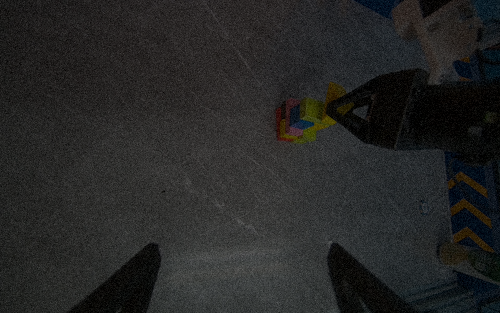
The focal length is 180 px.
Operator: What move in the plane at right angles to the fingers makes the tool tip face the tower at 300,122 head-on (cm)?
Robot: right 9.5 centimetres; up 0.4 centimetres
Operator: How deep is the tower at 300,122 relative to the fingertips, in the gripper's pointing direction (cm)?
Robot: 21.1 centimetres
